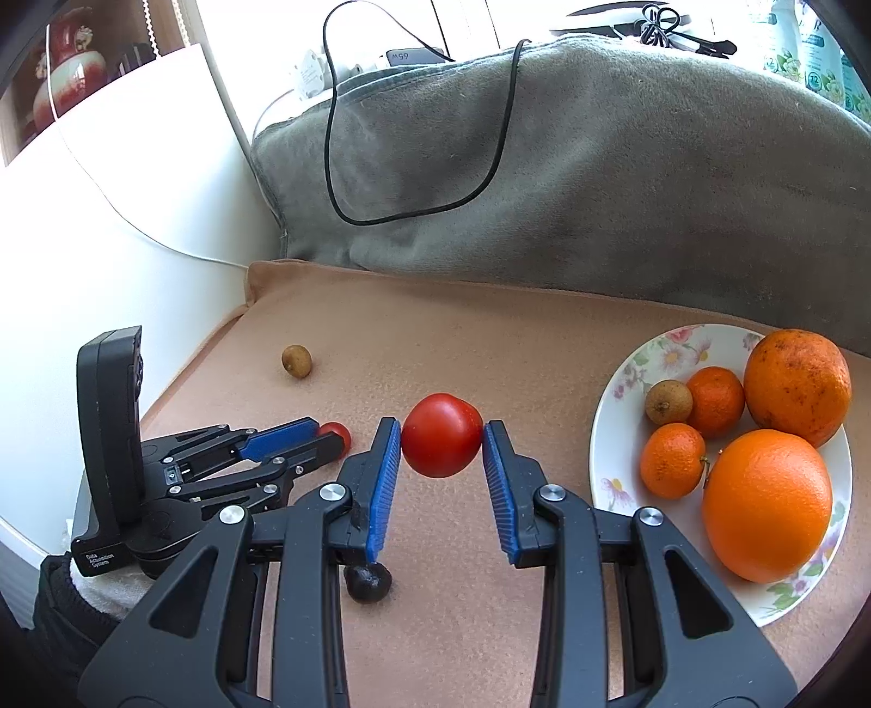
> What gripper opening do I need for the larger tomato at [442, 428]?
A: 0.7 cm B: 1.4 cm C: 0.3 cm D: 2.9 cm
D
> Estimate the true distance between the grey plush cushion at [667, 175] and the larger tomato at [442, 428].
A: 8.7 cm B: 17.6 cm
B
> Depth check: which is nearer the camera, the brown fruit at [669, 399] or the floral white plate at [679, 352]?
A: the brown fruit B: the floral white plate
A
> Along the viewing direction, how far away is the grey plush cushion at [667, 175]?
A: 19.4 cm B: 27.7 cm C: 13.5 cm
C
